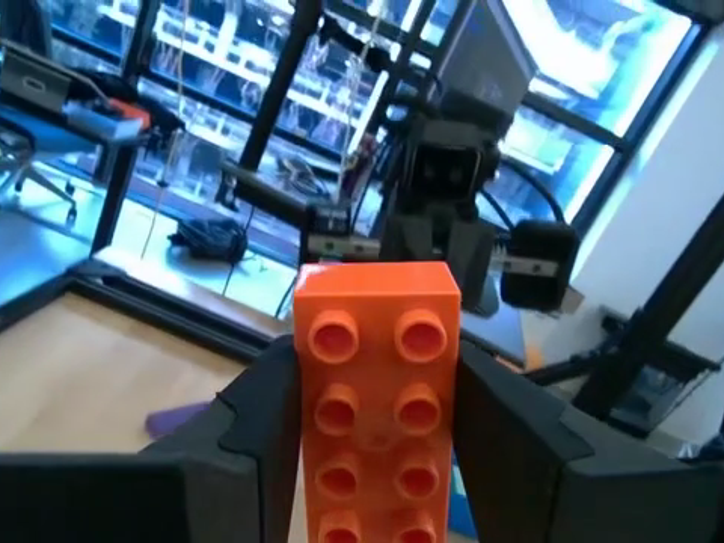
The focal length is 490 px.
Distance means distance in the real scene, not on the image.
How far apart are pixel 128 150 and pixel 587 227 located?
3.076m

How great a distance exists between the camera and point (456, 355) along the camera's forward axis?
94 mm

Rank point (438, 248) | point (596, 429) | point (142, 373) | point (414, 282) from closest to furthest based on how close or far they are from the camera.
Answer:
1. point (596, 429)
2. point (414, 282)
3. point (438, 248)
4. point (142, 373)

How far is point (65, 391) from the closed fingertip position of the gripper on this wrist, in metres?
0.514

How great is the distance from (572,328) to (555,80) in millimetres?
1730

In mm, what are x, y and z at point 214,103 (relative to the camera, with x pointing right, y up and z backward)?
(-993, 1132, -3233)

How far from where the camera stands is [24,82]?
1689mm

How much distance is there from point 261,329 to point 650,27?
12.173 feet

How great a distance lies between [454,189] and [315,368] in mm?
257

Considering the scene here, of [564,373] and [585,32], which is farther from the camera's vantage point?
[585,32]

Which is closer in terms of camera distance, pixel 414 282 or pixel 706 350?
pixel 414 282

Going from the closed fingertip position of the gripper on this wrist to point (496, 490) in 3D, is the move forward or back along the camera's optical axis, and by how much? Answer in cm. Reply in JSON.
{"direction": "back", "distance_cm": 3.3}

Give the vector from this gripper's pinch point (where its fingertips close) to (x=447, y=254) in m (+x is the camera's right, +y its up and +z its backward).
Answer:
(0.052, 0.032, -0.220)

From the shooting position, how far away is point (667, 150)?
10.387 feet

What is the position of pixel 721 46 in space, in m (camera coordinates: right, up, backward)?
(2.136, 1.343, -3.014)

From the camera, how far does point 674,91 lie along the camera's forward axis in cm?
330.6

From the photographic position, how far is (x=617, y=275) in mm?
3366

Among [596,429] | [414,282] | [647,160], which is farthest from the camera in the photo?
[647,160]

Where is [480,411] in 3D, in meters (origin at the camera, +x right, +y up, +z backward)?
(0.020, -0.023, -0.082)

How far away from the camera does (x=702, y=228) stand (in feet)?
2.107

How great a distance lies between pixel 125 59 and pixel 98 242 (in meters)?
1.515

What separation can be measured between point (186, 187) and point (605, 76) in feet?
9.859

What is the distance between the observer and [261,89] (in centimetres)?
324.0

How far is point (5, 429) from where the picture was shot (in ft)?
1.393

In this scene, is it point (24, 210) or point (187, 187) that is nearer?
point (24, 210)

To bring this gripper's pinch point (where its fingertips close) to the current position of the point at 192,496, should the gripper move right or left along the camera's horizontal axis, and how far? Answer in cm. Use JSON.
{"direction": "left", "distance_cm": 1.8}

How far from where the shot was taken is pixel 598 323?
3.449 meters
